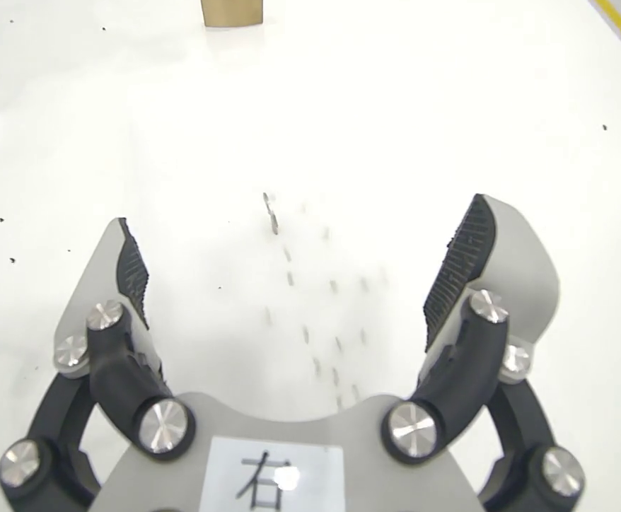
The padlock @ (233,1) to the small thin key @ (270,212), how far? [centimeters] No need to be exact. About 16 cm
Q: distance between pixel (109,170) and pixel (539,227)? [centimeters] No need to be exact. About 27 cm
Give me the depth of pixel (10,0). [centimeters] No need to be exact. About 21 cm
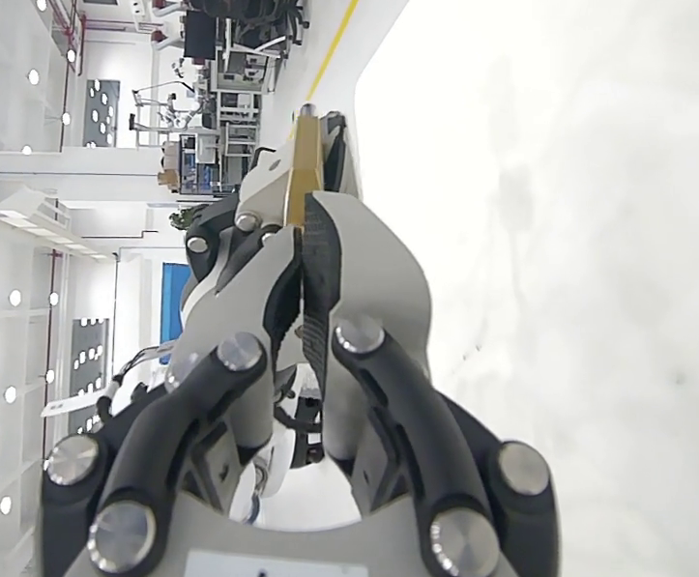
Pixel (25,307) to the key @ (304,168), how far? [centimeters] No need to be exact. About 626 cm
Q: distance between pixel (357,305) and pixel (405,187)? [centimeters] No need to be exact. About 40 cm
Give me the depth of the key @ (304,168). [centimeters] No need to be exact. About 15 cm
